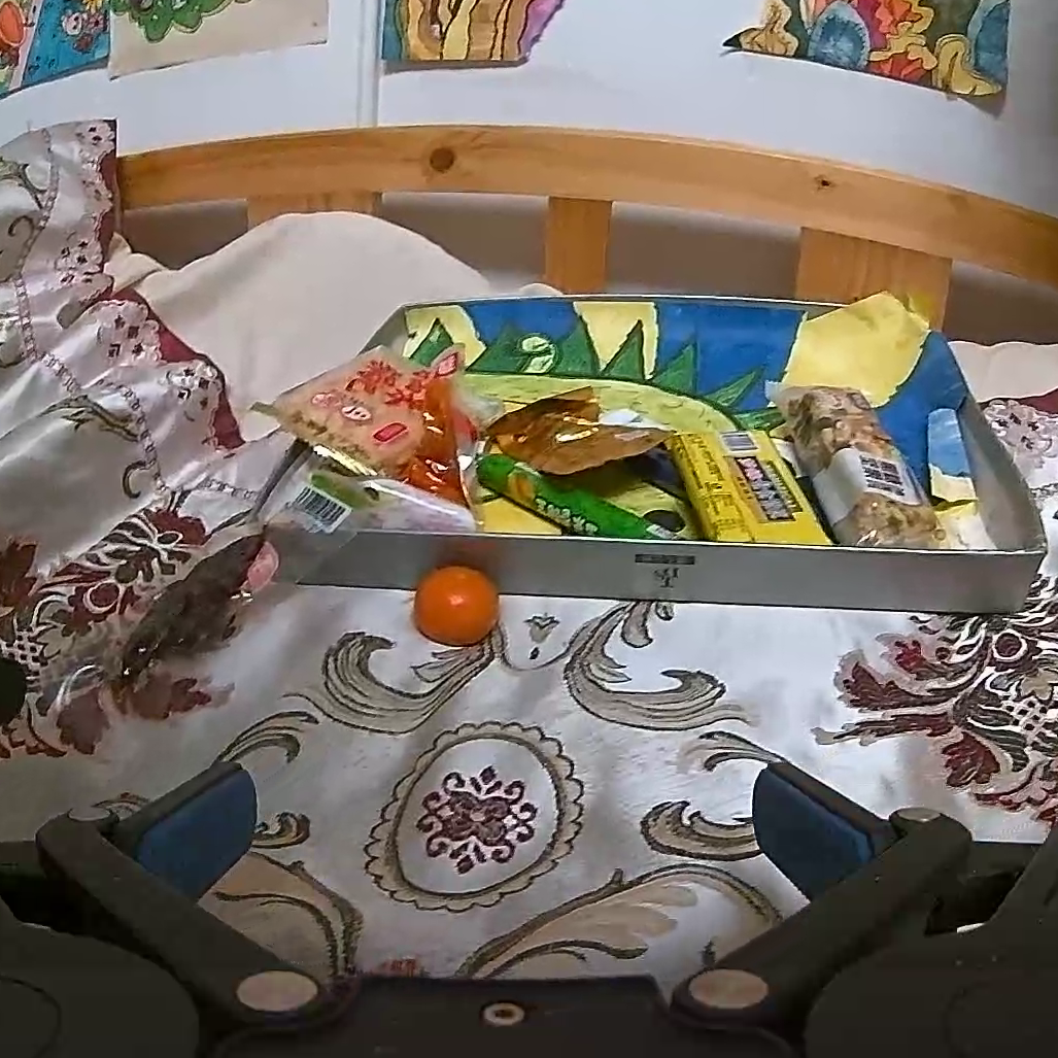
- The orange — how wide is it in reality in millimetres? Format: JSON
- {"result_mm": 34}
